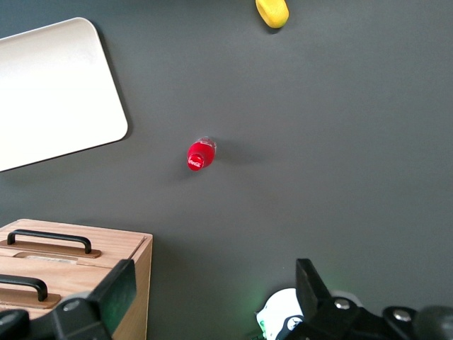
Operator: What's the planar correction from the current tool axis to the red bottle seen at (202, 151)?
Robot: Left: 42mm; up: 42mm.
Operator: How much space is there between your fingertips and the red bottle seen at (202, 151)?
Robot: About 354mm.
